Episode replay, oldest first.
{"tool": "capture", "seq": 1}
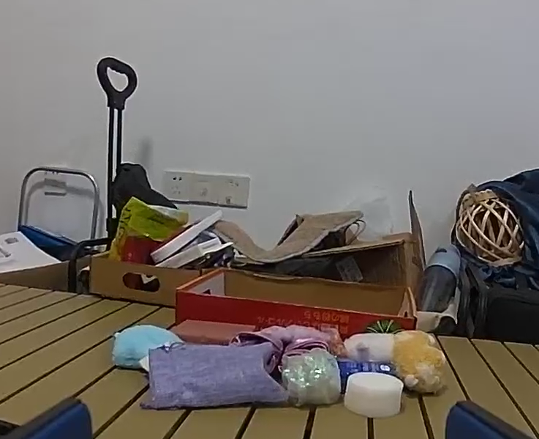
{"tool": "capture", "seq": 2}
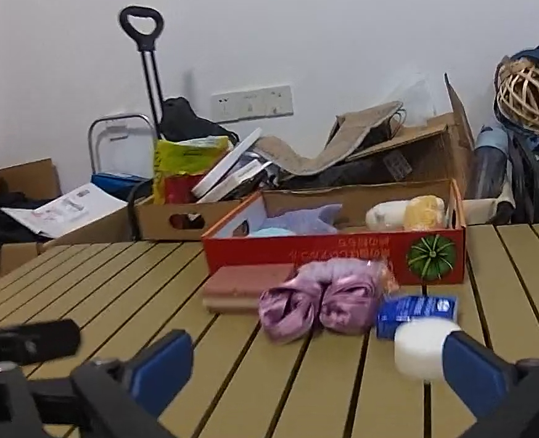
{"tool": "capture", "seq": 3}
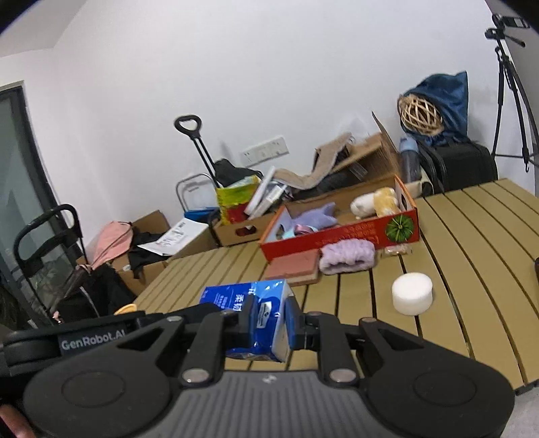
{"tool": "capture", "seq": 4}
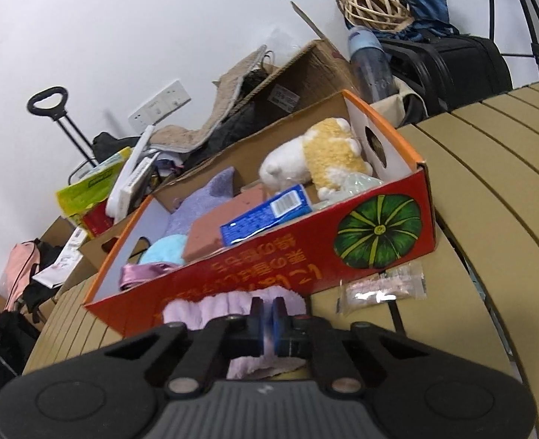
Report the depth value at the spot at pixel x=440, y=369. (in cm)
5.4 cm.
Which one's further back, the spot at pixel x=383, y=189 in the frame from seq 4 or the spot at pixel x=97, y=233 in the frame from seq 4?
The spot at pixel x=97, y=233 in the frame from seq 4.
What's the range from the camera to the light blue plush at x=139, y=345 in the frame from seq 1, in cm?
61.5 cm.
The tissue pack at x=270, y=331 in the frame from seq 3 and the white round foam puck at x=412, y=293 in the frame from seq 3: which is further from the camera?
The white round foam puck.
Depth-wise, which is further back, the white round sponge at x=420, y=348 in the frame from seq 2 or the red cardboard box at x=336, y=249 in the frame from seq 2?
The red cardboard box.
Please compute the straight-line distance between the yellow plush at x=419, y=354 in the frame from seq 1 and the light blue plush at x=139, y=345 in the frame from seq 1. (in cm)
32.8 cm.
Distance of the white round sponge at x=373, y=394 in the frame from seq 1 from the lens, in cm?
51.9 cm.
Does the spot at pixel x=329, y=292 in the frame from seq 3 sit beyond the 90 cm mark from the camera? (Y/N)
N.
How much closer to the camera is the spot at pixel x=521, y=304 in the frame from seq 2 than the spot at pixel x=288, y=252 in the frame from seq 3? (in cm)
9.3 cm.
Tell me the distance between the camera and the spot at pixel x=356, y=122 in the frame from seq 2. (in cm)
93.5 cm.
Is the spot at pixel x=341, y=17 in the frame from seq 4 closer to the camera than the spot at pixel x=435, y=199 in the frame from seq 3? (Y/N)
N.
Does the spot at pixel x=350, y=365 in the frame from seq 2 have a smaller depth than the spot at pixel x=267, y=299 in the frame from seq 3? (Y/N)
N.
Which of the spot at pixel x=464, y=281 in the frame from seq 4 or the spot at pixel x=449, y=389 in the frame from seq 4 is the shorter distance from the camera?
The spot at pixel x=449, y=389 in the frame from seq 4.
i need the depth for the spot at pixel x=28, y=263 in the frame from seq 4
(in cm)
106.3 cm.
